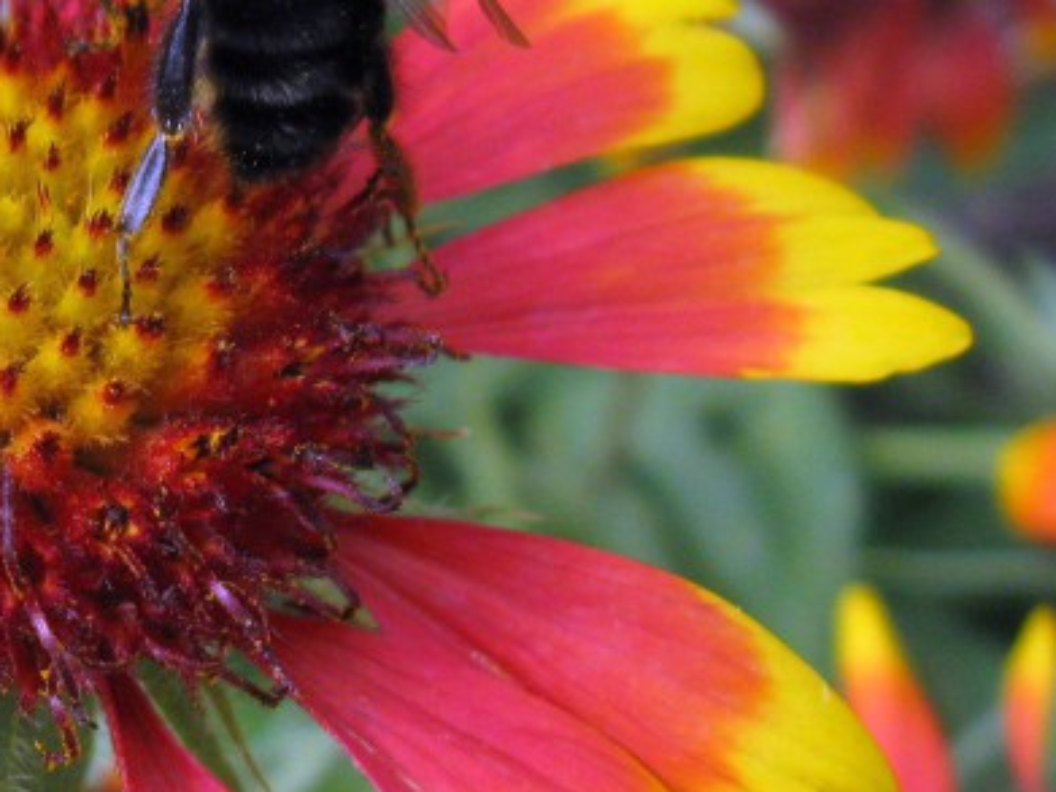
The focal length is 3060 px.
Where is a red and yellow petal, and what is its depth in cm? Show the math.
Position in the image: (695, 279)
Opposite edges: (387, 285), (970, 333)
Apparent size = sqrt((970 - 387)^2 + (333 - 285)^2) = 585 px
Physical size: about 1.9 cm
Distance = focal length * physical size / apparent size = 3060 * 1.9 / 585 = 9.9 cm
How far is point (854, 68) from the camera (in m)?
0.172
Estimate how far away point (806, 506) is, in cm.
15.1
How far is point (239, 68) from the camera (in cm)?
9.7
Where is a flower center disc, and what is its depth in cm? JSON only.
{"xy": [4, 352], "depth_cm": 9.4}
